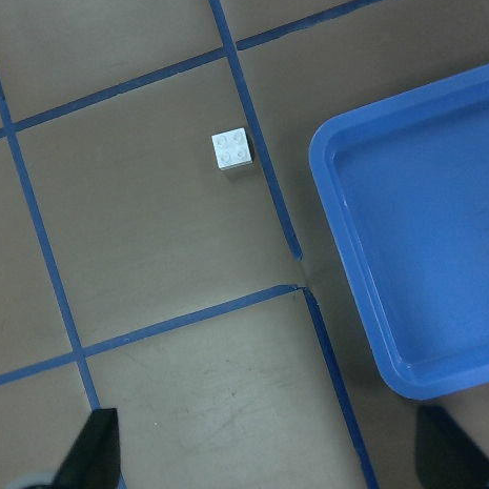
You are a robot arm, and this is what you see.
How far sideways must you move the gripper to be aligned with the tray near <441, 178>?
0.17 m right.
Quick check: fingertips to the tray near <441, 178>, along the approach axis, how far?
Approx. 0.28 m.
